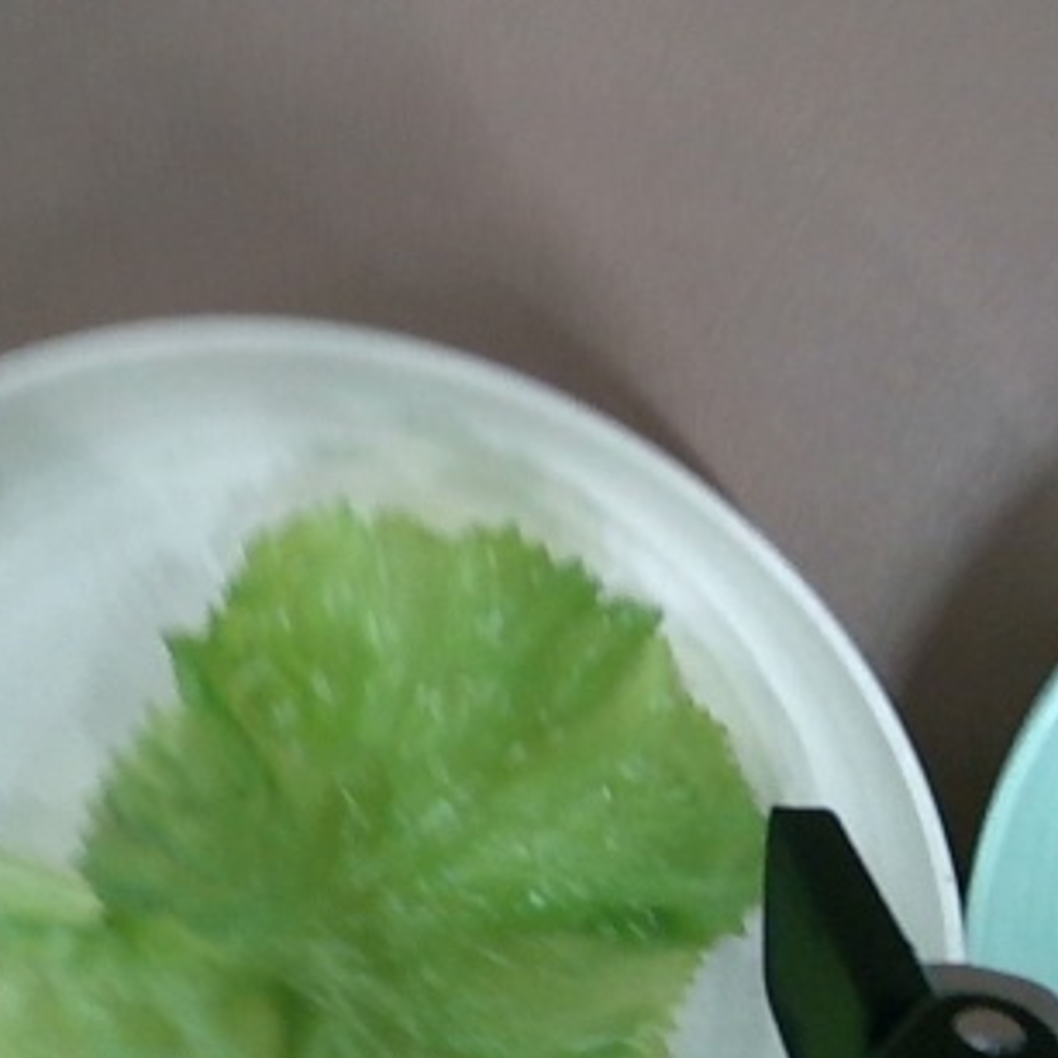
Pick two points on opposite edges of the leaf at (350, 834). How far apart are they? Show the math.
Actual size ≈ 10.8 cm
Endpoints: (104, 768), (723, 935)
Size in the image = √((723 - 104)² + (935 - 768)²) = 641 px
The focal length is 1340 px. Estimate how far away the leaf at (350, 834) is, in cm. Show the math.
Depth = focal length × actual size / size in the image = 1340 × 10.8 / 641 = 22.6 cm
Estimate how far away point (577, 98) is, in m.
0.22
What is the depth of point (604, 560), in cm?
21.5
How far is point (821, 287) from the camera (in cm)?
22.2
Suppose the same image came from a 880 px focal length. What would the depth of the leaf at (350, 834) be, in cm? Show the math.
Depth = focal length × actual size / size in the image = 880 × 10.8 / 641 = 14.8 cm
